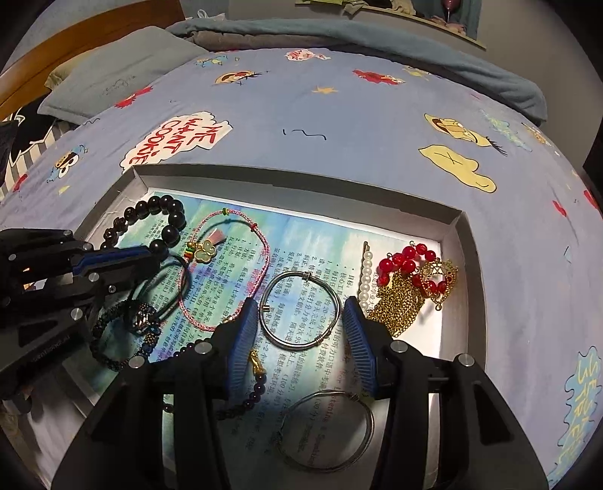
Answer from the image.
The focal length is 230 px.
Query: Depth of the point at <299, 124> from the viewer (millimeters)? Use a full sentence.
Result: The range from the camera to the point at <299, 124> is 259 mm.
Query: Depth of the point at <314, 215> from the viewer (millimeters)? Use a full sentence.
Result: The range from the camera to the point at <314, 215> is 165 mm.
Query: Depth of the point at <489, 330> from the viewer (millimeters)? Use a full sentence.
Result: The range from the camera to the point at <489, 330> is 108 mm.
